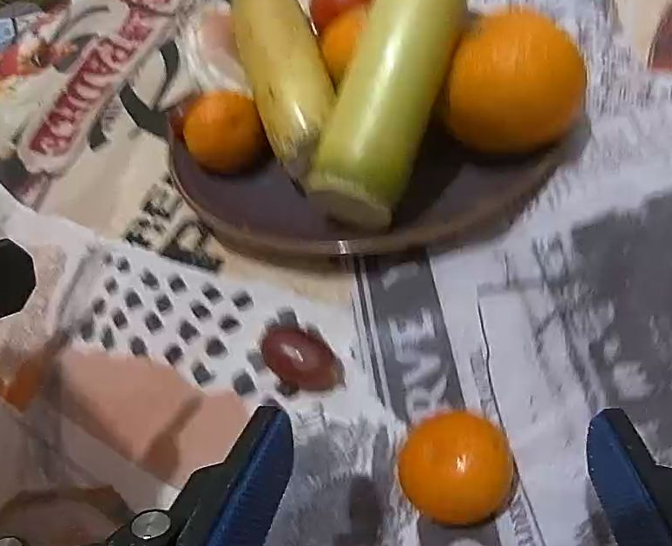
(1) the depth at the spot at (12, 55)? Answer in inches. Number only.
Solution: 14.6
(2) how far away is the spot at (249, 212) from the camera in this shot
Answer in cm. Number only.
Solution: 22.3
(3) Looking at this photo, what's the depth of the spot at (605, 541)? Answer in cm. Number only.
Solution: 13.0
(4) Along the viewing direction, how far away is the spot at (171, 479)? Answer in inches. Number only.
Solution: 6.8
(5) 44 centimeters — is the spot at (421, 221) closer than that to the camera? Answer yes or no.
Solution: Yes
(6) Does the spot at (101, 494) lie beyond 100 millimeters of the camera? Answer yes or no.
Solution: Yes
